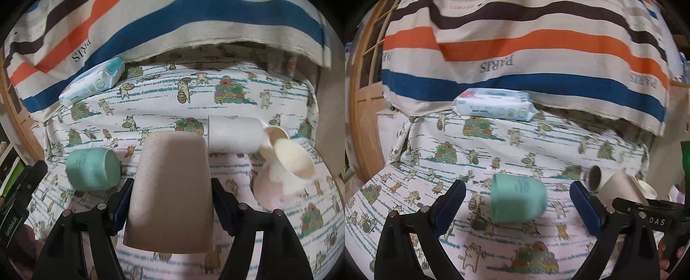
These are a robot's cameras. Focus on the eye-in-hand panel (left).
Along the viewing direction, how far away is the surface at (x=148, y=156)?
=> ~10.7 centimeters
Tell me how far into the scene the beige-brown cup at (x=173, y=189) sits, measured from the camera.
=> ~8.8 centimeters
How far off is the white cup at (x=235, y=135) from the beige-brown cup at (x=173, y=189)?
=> ~18.0 centimeters
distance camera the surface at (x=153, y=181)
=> ~9.1 centimeters
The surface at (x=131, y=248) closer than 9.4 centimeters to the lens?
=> No
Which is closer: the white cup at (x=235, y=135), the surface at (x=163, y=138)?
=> The surface at (x=163, y=138)
